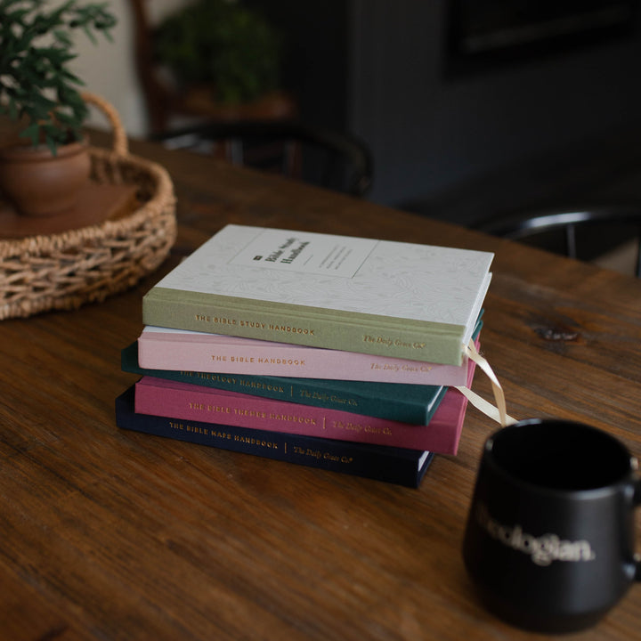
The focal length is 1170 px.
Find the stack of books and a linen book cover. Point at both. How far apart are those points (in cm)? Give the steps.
Stack of books: pixel (311, 351), depth ≈ 74.2 cm
Linen book cover: pixel (327, 292), depth ≈ 77.1 cm
Difference in the image plane ≈ 3.9 cm
Depth difference = 77.1 - 74.2 = 2.9 cm
Distance = √(difference in the image plane² + depth difference²) = √(3.9² + 2.9²) = 4.9 cm
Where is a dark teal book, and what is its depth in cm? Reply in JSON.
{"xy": [316, 390], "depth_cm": 74.8}
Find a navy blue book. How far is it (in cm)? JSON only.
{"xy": [284, 445], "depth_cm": 77.1}
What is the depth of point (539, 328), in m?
0.956
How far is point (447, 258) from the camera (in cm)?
82.5
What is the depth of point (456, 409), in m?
0.745
